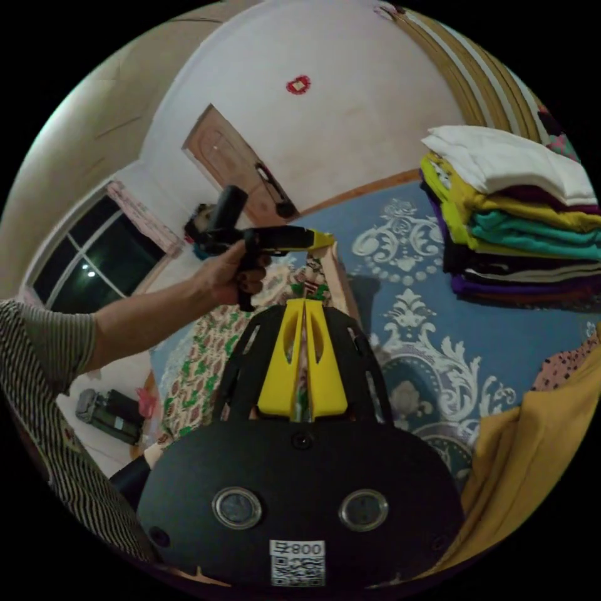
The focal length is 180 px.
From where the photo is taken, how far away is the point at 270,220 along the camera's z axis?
3.107 m

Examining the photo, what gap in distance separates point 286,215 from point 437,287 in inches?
118.84

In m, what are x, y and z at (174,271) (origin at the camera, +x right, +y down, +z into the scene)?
(-2.769, -0.752, 3.148)

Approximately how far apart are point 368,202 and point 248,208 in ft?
10.028

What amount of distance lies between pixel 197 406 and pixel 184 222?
4.276 metres

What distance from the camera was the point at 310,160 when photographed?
6.562ft

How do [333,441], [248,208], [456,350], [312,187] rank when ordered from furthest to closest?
1. [248,208]
2. [312,187]
3. [456,350]
4. [333,441]

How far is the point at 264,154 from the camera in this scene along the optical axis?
207.4cm

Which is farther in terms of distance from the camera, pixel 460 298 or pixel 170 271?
pixel 170 271

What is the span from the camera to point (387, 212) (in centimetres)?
47.9

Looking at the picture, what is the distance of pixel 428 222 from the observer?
0.357m

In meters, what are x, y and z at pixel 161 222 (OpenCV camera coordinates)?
(-3.064, -1.811, 2.822)

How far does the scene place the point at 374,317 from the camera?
0.991 feet

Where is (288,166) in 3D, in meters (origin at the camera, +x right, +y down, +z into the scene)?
(-0.219, -2.093, 2.161)

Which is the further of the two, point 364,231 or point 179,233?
point 179,233

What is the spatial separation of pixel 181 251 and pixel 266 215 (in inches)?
81.59

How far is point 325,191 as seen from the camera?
92.06 inches

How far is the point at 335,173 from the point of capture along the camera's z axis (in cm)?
206.1

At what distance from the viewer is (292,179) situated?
7.637 feet

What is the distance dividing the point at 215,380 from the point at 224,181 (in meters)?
3.564

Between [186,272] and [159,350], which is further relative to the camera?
[186,272]

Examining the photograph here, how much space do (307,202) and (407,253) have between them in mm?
2738

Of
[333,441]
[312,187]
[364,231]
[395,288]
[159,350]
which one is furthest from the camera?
[312,187]
